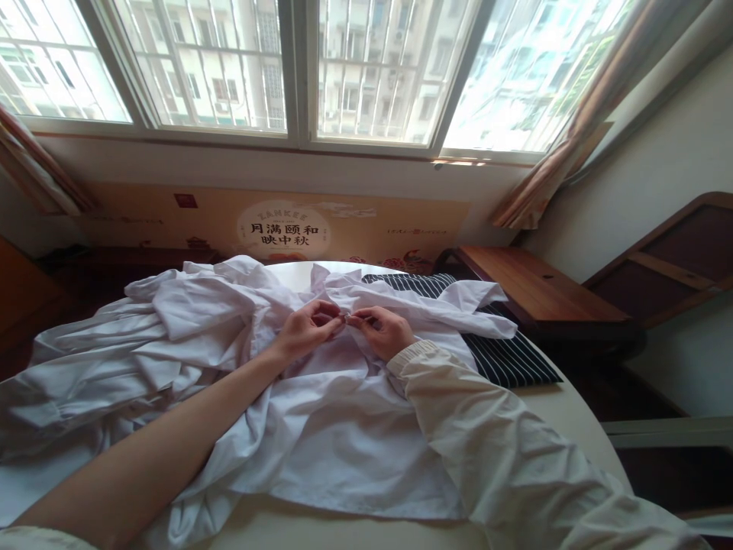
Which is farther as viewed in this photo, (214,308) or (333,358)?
(333,358)

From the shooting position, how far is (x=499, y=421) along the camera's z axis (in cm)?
28.4

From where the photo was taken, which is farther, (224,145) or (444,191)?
(444,191)

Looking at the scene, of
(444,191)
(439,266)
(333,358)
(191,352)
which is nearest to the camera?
(191,352)

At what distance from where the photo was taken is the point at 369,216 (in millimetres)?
1406

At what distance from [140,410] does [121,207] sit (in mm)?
1546

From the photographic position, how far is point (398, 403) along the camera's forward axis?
0.335 m

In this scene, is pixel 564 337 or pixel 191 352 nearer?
pixel 191 352

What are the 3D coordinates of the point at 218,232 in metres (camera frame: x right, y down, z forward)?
(-0.885, -0.336, 1.369)

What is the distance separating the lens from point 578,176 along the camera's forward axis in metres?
1.331

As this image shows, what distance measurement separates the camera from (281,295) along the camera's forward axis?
0.444 metres

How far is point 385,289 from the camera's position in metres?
0.539

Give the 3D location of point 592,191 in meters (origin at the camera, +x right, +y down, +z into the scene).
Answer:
(1.142, -0.562, 1.354)

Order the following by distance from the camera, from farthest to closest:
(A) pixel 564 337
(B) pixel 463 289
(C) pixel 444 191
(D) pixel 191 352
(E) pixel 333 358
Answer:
(C) pixel 444 191 → (A) pixel 564 337 → (B) pixel 463 289 → (E) pixel 333 358 → (D) pixel 191 352

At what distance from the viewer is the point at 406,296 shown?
55.4 centimetres

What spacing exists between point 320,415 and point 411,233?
54.73 inches

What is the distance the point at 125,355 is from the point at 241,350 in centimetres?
14.5

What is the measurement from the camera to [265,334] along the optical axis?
408 millimetres

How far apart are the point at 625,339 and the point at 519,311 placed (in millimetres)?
452

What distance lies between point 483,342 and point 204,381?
475mm

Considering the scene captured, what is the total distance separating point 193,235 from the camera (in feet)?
4.461

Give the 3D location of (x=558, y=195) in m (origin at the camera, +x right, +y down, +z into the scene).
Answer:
(1.011, -0.556, 1.394)

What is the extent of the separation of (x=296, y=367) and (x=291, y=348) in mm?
62
